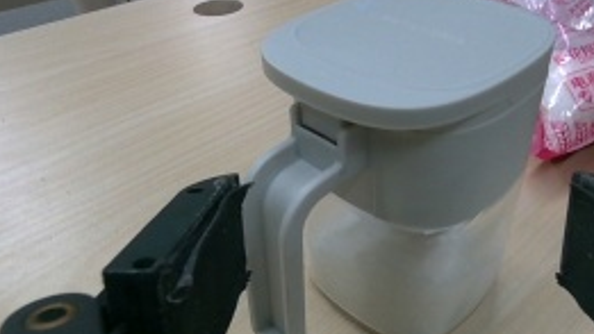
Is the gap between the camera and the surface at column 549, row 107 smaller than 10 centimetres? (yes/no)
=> No.
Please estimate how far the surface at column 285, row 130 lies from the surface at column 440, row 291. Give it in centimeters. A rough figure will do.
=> 17
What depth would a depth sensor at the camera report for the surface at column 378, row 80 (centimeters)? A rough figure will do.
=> 13
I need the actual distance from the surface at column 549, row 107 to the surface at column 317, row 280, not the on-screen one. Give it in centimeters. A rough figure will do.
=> 16
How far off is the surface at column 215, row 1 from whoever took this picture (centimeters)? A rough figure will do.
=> 54
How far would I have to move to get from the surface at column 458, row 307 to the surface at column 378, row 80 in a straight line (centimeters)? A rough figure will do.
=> 10
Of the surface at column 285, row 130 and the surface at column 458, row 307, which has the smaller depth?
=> surface at column 458, row 307
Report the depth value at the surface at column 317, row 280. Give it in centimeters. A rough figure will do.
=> 21
